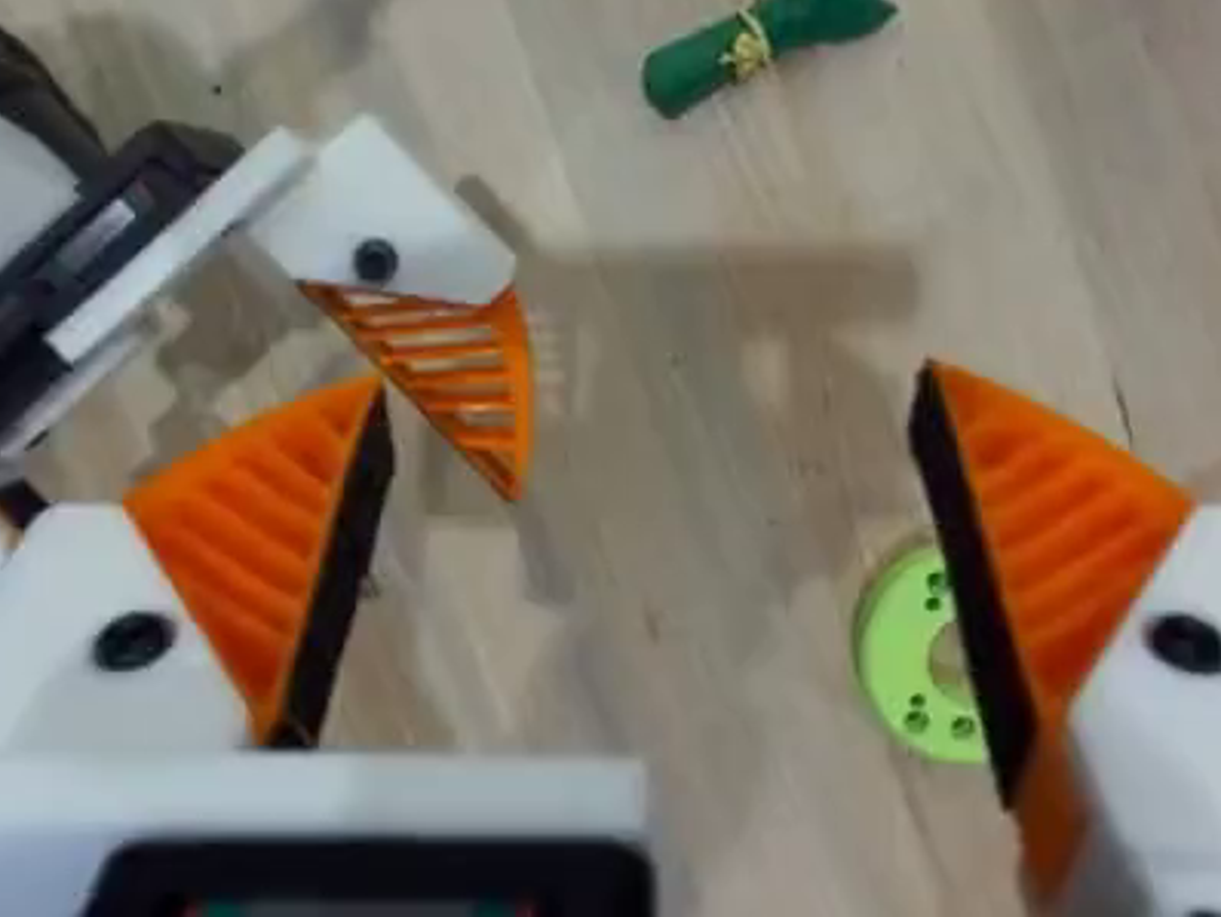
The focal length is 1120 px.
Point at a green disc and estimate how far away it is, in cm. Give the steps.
Position in the image: (931, 716)
Endpoints: (889, 565), (932, 760)
Apparent span = √((932 - 889)² + (760 - 565)²) = 200 px
Physical span ≈ 8.0 cm
Distance from the camera = focal length × physical span / apparent span = 1120 × 8.0 / 200 = 44.8 cm
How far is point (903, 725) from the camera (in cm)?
44.7
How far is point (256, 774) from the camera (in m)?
0.10
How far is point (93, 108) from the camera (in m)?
0.43
